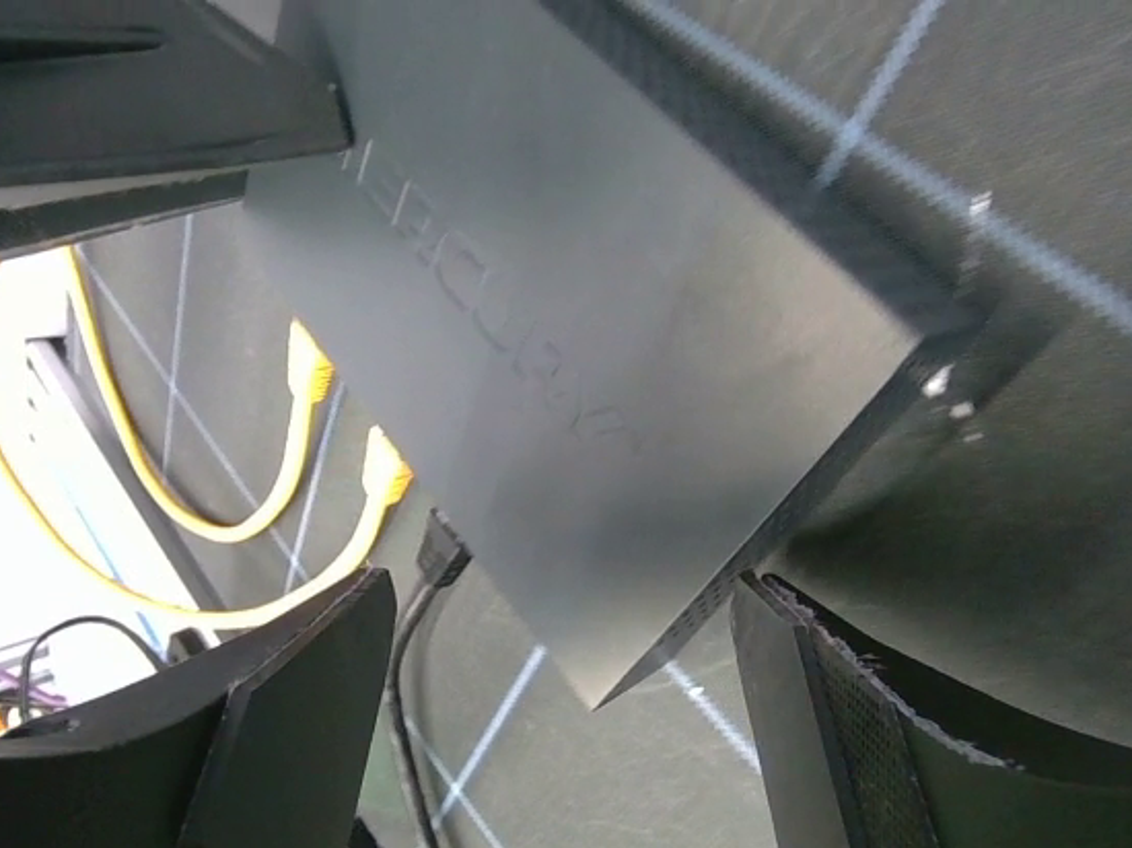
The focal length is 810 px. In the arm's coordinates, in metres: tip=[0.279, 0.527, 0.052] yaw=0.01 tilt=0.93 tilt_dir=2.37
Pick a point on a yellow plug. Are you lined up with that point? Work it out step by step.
Yellow plug: pixel (307, 379)
Going straight down, the gripper lands at: (588, 579)
Offset right in the image ≈ -0.123 m
Offset up in the image ≈ 0.025 m
Image right, in the arm's axes = (cos(yaw), sin(yaw)) = (cos(0.01), sin(0.01)) = (1.000, 0.010)
Image up, in the arm's axes = (-sin(yaw), cos(yaw)) = (-0.010, 1.000)
Move = offset right × image right + offset up × image up = -0.123 × (1.000, 0.010) + 0.025 × (-0.010, 1.000) = (-0.123, 0.024) m
New position = tip + move = (0.279, 0.527) + (-0.123, 0.024) = (0.156, 0.551) m
Distance to move = √((-0.123)² + 0.024²) = 0.125 m
Lined up (within 0.02 m)? 0.125 ≥ 0.02, so no
